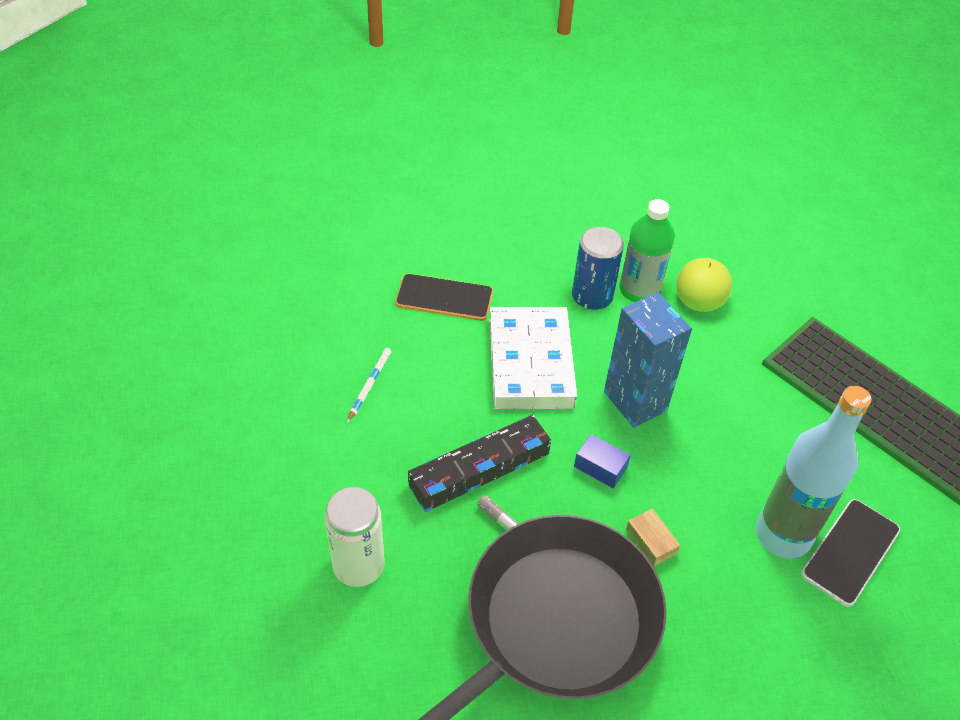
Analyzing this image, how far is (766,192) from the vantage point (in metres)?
1.782

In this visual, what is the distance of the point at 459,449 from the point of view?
4.514 ft

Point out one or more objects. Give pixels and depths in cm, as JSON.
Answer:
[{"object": "phone", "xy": [444, 297], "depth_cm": 158.8}, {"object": "block", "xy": [653, 537], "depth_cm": 131.8}]

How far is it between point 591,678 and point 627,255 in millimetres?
647

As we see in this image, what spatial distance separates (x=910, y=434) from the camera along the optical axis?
4.735 ft

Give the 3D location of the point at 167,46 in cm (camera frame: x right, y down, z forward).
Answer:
(-60.9, -61.1, 198.9)

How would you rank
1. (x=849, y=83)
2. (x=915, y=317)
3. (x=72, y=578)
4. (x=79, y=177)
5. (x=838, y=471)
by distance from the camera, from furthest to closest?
(x=849, y=83) → (x=79, y=177) → (x=915, y=317) → (x=72, y=578) → (x=838, y=471)

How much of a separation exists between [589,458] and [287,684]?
48.4cm

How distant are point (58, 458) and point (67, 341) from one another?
210mm

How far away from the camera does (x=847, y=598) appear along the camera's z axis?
1.289m

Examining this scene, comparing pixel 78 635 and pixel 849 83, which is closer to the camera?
pixel 78 635

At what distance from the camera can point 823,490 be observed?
1.202m

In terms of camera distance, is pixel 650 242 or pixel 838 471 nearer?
pixel 838 471

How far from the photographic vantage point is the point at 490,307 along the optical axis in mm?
1550

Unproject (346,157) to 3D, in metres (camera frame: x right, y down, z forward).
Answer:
(-0.236, -0.357, 1.801)

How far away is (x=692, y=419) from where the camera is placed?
1.467 metres

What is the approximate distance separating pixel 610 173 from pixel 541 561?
77.9cm

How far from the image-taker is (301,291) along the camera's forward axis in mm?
1597
